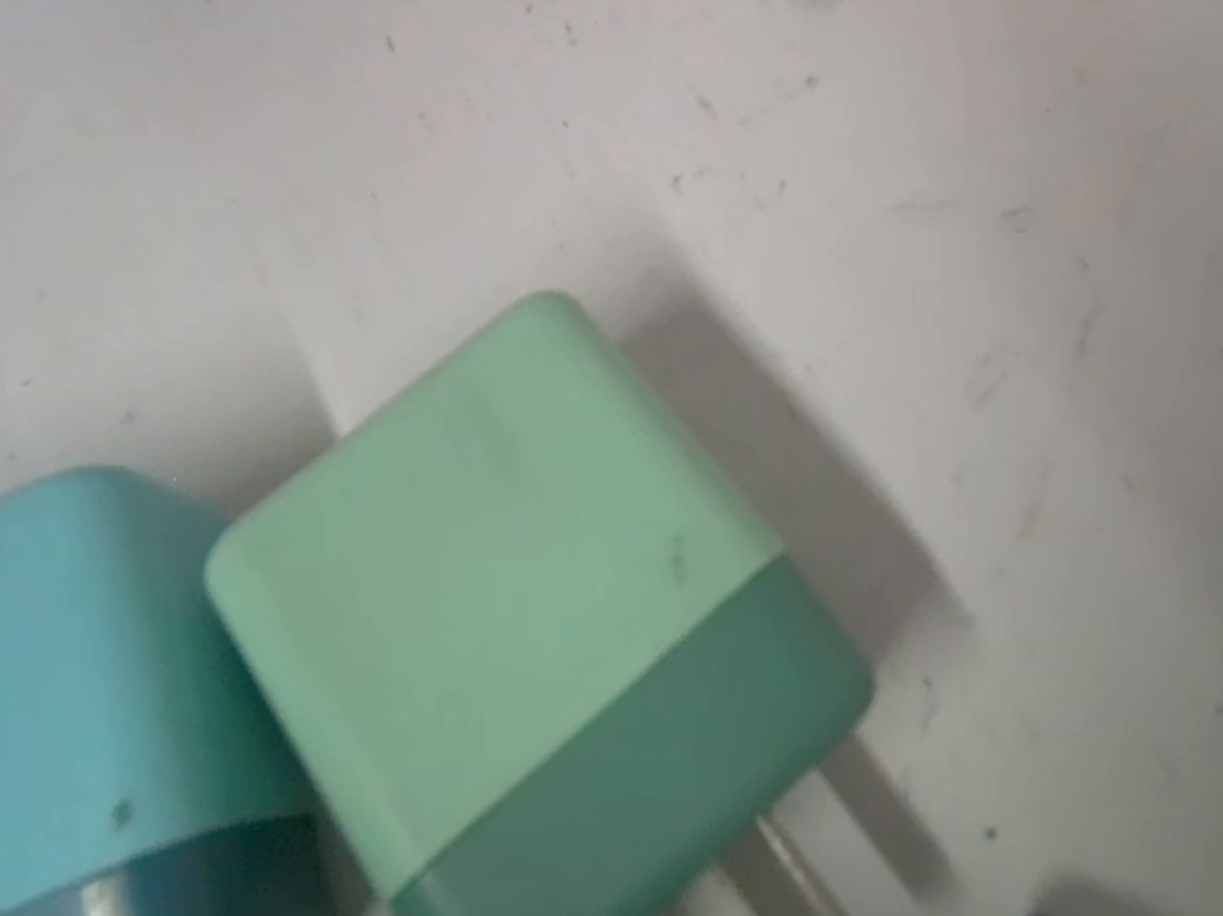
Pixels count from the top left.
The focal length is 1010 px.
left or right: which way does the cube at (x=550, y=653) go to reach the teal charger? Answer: left
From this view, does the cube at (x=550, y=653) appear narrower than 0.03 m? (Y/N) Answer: N
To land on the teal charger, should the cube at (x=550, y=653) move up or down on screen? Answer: down
